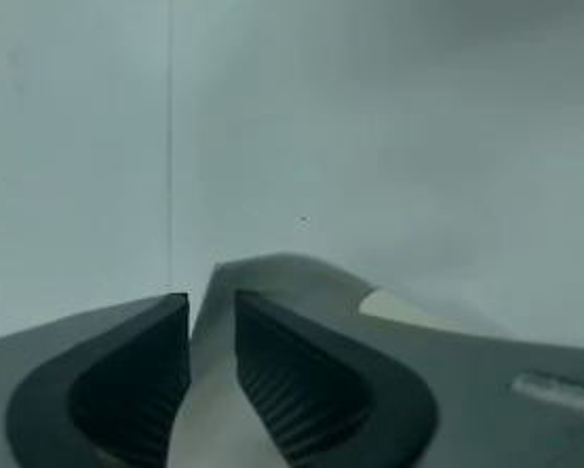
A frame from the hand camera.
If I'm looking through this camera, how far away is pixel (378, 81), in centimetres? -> Roughly 13.4cm
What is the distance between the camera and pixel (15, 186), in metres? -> Roughly 0.139m
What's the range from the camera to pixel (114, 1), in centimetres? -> Roughly 19.1cm
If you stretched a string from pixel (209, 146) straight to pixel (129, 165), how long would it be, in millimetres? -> Roughly 63mm
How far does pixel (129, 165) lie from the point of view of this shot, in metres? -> Roughly 0.203m
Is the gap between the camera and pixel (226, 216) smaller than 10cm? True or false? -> False
